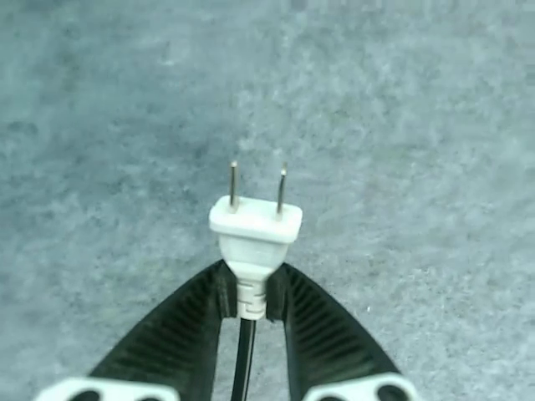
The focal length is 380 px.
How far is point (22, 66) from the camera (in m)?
0.136
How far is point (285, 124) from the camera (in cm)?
14.2
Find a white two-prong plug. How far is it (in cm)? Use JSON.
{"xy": [257, 230], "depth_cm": 10.1}
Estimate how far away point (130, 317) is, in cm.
16.1
